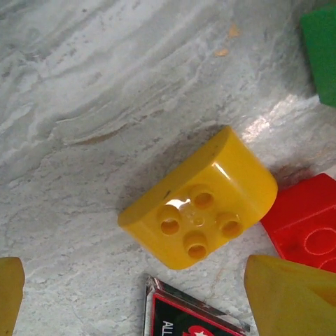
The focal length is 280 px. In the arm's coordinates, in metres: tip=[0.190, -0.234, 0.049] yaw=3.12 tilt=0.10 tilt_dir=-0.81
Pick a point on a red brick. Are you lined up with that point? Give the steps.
Red brick: at (314, 227)
Where the gripper would land: (136, 234)
Error right in the image ≈ 0.066 m
Error up in the image ≈ 0.008 m
Image right, in the arm's axes = (cos(yaw), sin(yaw)) = (cos(3.12), sin(3.12)) = (-1.000, 0.022)
Image up, in the arm's axes = (-sin(yaw), cos(yaw)) = (-0.022, -1.000)
Move = error right · image right + error up · image up = 0.066 · (-1.000, 0.022) + 0.008 · (-0.022, -1.000) = (-0.066, -0.007) m
Target = tip + move = (0.190, -0.234) + (-0.066, -0.007) = (0.124, -0.241) m
Distance to move = √((-0.066)² + (-0.007)²) = 0.066 m
Lined up (within 0.02 m)? 0.066 ≥ 0.02, so no
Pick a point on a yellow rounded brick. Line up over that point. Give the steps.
Yellow rounded brick: at (199, 211)
Where the gripper would land: (136, 234)
Error right in the image ≈ 0.024 m
Error up in the image ≈ 0.014 m
Image right, in the arm's axes = (cos(yaw), sin(yaw)) = (cos(3.12), sin(3.12)) = (-1.000, 0.022)
Image up, in the arm's axes = (-sin(yaw), cos(yaw)) = (-0.022, -1.000)
Move = error right · image right + error up · image up = 0.024 · (-1.000, 0.022) + 0.014 · (-0.022, -1.000) = (-0.024, -0.013) m
Target = tip + move = (0.190, -0.234) + (-0.024, -0.013) = (0.166, -0.247) m
Distance to move = √((-0.024)² + (-0.013)²) = 0.027 m
Lined up to begin with (within 0.02 m)? 0.027 ≥ 0.02, so no
